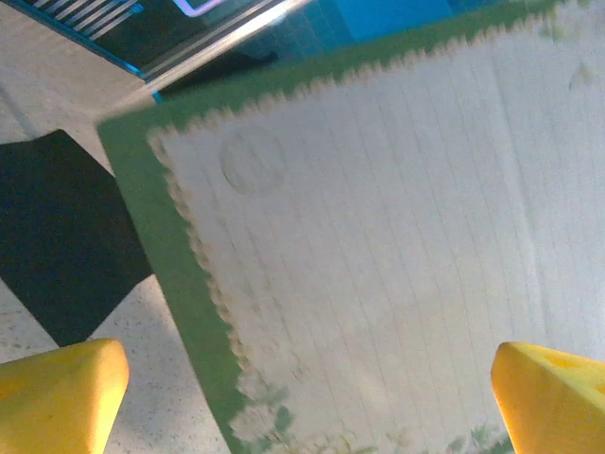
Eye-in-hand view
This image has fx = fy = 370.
Checking: how far is the spot at pixel (536,22) from my camera right now?
12.6 centimetres
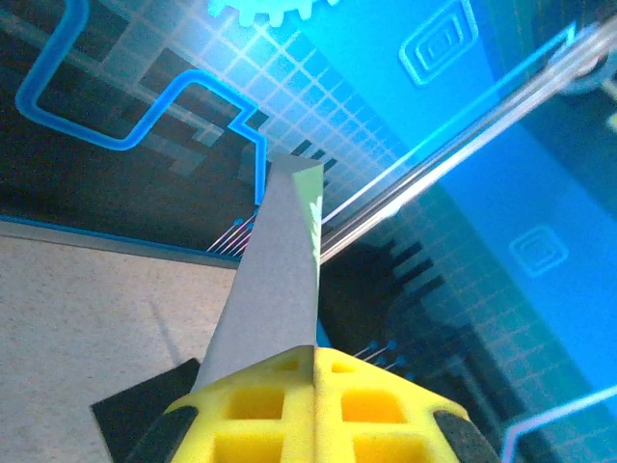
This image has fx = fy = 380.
Checking: how far is the spot at pixel (69,244) from my camera right now?
50.9 centimetres
